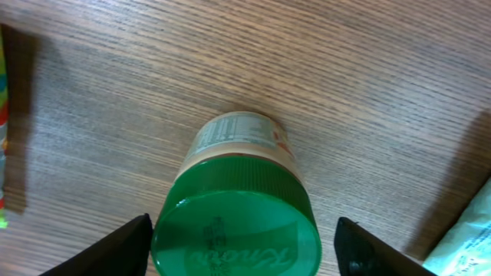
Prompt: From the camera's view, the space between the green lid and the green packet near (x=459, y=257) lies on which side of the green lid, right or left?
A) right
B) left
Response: A

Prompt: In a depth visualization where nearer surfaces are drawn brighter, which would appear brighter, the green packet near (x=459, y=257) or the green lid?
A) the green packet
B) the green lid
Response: B

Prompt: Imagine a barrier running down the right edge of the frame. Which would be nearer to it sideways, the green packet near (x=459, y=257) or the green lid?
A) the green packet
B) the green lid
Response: A

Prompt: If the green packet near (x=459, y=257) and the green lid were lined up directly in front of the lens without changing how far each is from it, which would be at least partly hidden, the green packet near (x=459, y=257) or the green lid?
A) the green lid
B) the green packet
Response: B

